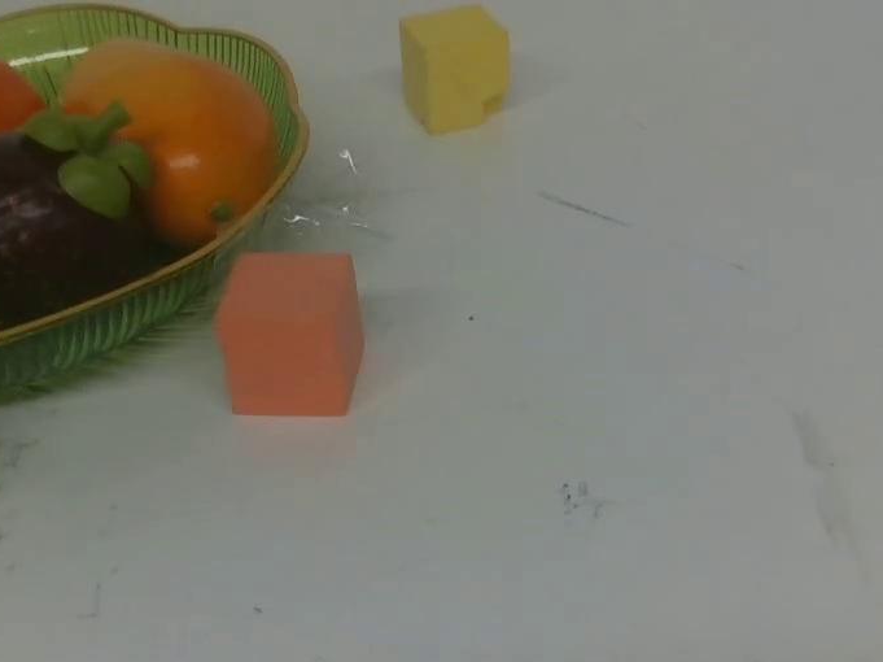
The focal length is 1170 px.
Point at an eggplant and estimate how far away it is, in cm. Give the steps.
Position in the image: (38, 231)
Edges: (7, 134), (80, 303)
Size in pixels = √((80 - 7)² + (303 - 134)²) = 184 px
Physical size ≈ 5.9 cm
Depth = focal length × physical size / size in pixels = 1170 × 5.9 / 184 = 37.5 cm
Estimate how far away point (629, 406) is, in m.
0.369
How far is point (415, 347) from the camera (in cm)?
39.7
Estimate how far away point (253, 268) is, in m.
0.362
